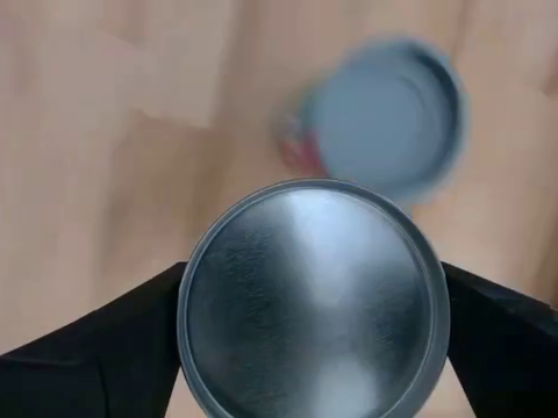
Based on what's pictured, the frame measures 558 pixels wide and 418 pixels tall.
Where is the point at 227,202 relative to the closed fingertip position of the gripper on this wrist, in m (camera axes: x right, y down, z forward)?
(-0.041, -0.023, 0.112)

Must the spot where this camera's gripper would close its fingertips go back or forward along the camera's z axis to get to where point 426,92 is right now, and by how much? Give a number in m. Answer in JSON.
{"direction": "forward", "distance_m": 0.043}

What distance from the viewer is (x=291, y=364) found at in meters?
0.083

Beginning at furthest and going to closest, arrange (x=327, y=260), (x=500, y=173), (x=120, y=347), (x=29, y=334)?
(x=500, y=173) > (x=29, y=334) > (x=327, y=260) > (x=120, y=347)

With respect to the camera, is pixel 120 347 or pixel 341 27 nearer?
pixel 120 347

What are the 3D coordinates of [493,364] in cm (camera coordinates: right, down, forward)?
(4.5, 3.2, 7.7)

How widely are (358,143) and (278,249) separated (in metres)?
0.078

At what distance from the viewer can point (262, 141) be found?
21.9cm

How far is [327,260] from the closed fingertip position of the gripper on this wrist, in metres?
0.023

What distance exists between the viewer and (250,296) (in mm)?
84

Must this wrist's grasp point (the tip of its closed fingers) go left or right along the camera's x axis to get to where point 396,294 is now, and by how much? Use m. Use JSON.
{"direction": "right", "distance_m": 0.018}

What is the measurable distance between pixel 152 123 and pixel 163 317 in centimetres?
15.0

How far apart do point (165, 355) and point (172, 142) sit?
0.148 meters

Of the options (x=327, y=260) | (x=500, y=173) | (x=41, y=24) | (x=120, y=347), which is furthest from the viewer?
(x=500, y=173)

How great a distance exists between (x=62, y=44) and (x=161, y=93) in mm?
53

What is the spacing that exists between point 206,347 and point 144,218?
14.6cm

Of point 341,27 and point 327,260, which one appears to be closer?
point 327,260

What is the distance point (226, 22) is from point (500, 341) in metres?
0.198

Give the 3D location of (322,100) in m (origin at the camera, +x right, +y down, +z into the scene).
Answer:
(0.017, -0.041, 0.143)

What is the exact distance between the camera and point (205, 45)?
205mm

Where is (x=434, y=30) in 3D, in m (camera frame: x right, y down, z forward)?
(0.095, -0.110, 0.230)

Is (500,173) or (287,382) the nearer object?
(287,382)

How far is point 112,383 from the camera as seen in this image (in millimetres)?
62

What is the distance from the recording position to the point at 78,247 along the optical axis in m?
0.208

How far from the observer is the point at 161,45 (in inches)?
7.91

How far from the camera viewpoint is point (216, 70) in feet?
0.684

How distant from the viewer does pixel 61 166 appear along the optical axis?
0.657 ft
